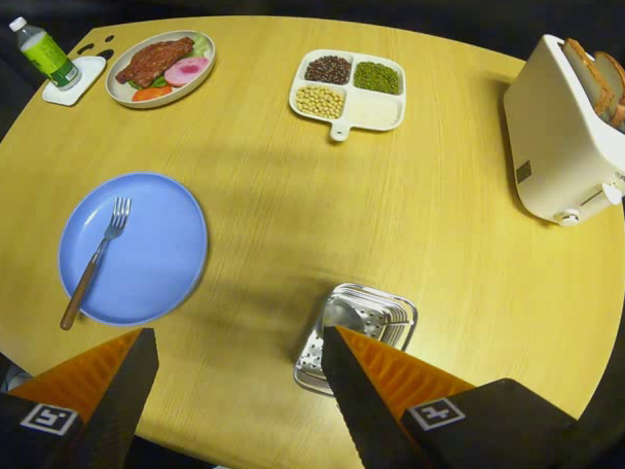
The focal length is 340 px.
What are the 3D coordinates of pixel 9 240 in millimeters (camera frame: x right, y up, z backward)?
(-449, -23, -358)

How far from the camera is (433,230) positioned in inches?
14.39

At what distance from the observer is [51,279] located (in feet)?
1.12

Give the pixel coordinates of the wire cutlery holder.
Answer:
(371,319)

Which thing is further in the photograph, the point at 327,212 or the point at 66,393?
the point at 327,212

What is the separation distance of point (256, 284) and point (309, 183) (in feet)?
0.48

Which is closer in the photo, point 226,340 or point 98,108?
point 226,340

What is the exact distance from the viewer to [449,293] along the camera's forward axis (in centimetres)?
33.9

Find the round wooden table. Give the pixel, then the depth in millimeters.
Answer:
(398,204), 378 millimeters

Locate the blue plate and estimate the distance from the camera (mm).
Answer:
[134,248], 353 mm

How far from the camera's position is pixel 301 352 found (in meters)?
0.29

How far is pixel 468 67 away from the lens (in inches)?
18.28

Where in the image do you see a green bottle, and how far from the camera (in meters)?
(45, 52), 0.369 meters

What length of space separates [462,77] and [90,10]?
0.87 meters

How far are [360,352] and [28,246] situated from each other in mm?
479

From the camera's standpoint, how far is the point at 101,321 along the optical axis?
1.006 feet

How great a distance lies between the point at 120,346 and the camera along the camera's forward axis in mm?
112

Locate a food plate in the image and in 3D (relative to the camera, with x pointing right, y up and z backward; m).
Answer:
(160, 68), at (-0.235, 0.310, -0.443)

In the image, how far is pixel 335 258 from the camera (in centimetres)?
35.5

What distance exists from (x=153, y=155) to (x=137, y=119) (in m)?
0.10

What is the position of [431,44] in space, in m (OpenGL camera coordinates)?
(0.235, 0.372, -0.487)

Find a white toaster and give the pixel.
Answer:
(571, 133)
